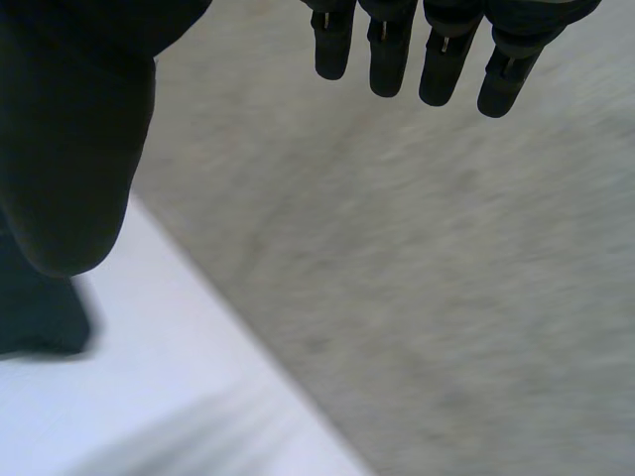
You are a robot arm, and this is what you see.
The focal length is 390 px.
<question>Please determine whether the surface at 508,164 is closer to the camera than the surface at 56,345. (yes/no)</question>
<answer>No</answer>
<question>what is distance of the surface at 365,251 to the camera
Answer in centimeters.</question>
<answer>58.0 cm</answer>
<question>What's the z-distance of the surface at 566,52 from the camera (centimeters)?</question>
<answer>51.4 cm</answer>
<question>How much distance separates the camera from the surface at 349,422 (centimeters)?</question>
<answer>56.6 cm</answer>
